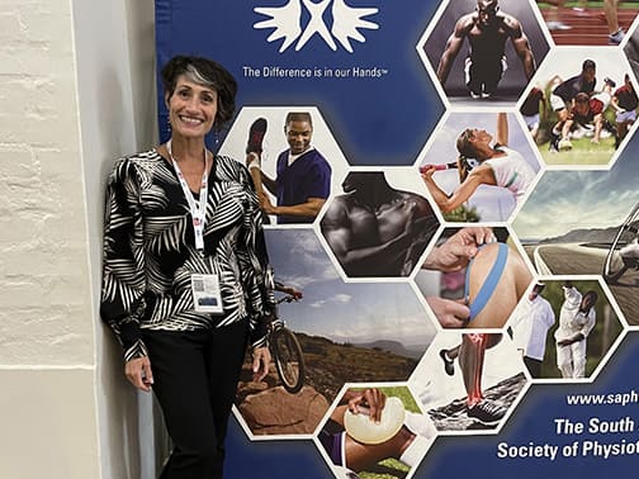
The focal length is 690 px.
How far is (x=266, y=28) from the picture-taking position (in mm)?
2065

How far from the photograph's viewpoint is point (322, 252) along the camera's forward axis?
2143mm

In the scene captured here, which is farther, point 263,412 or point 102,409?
point 263,412

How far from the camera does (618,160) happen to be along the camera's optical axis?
2154 millimetres

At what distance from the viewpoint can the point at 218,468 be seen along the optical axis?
78.6 inches

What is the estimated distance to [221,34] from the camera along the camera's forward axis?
6.77ft

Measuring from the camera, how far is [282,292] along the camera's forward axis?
85.7 inches

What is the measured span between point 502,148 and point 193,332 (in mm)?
1079

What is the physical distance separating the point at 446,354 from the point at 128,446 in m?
1.01

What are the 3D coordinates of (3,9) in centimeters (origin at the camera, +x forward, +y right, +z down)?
(168, -75, -55)

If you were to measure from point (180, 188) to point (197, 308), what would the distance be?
0.31 metres

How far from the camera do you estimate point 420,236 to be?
7.05 feet

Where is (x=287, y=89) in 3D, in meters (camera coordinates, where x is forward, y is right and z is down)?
(2.09, -0.10, -0.45)

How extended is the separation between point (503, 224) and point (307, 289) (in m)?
0.65

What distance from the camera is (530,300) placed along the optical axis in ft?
7.20

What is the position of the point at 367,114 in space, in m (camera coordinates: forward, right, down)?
(2.10, 0.14, -0.38)

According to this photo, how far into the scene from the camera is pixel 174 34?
2.06m

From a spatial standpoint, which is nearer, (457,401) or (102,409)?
(102,409)

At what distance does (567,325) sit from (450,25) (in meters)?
1.01

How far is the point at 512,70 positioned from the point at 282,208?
2.69ft
